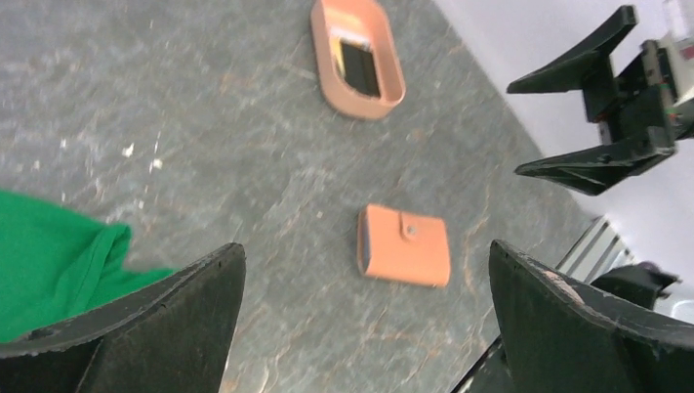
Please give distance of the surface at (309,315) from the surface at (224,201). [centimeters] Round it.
approx 13 cm
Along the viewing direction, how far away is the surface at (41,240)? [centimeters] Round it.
Roughly 31 cm from the viewpoint.
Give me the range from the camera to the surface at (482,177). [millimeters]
I'd say 605 mm.
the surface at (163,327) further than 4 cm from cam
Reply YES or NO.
YES
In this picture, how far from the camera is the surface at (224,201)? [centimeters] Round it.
It's roughly 40 cm from the lens.
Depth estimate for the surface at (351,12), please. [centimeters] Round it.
Approximately 60 cm.
